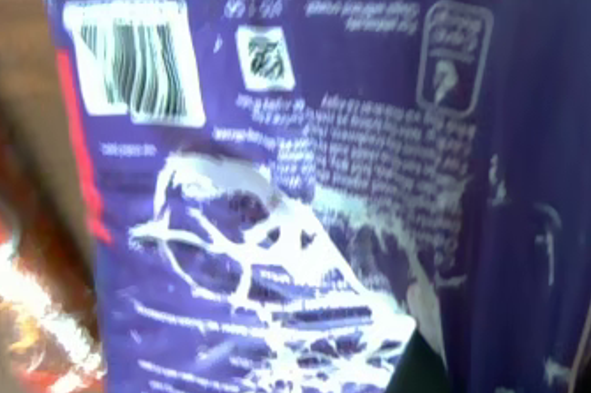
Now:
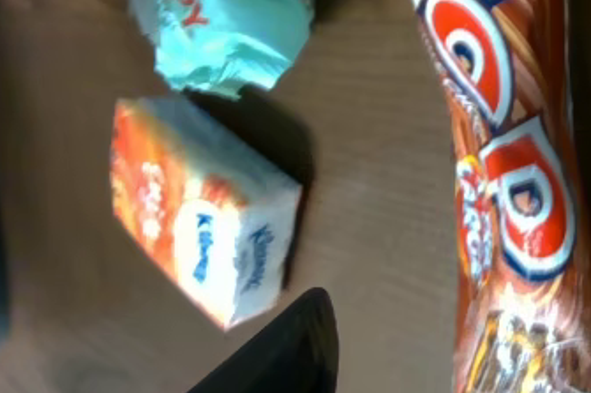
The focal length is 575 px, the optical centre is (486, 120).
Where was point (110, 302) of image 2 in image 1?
out of view
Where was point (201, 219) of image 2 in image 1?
out of view
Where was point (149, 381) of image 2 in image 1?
out of view
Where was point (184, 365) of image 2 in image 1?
out of view
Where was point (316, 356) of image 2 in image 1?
on the gripper
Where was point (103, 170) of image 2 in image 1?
out of view
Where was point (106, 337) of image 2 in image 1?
out of view
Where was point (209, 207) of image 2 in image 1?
out of view
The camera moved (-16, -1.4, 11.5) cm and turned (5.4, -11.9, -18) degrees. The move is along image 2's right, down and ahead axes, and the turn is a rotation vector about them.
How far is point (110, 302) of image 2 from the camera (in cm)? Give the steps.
Match in image 1: out of view, so can't triangulate
Depth by eye ≈ 28.5 cm
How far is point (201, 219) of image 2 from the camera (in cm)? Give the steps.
Match in image 1: out of view, so can't triangulate
Depth by eye ≈ 17.2 cm
